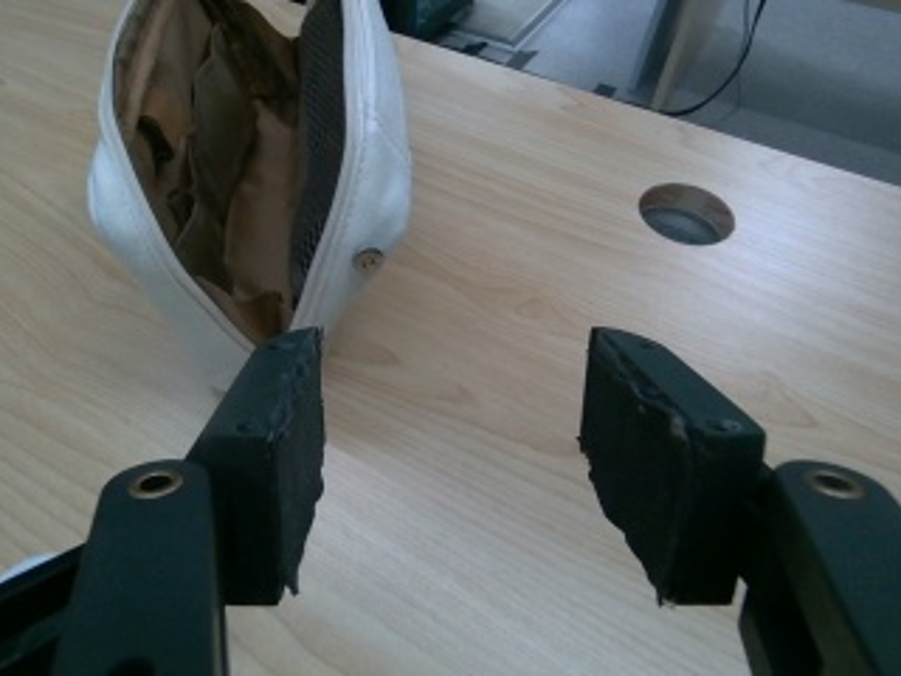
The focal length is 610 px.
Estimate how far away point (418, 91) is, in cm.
39.7
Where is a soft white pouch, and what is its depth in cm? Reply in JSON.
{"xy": [249, 181], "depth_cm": 33.5}
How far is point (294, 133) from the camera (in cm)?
36.2
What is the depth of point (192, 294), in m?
0.194
